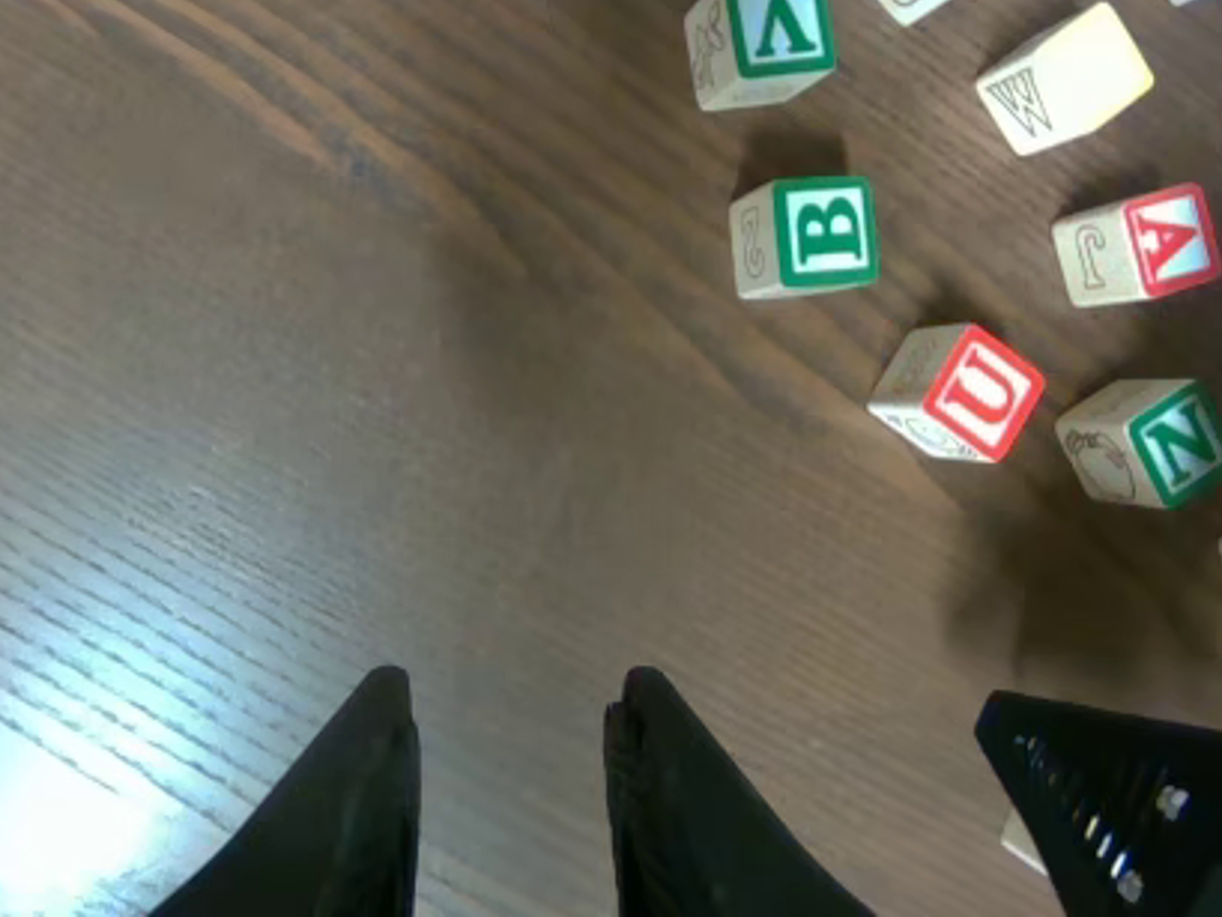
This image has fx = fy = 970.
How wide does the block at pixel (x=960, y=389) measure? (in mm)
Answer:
41mm
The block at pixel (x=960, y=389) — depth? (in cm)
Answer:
27.4cm
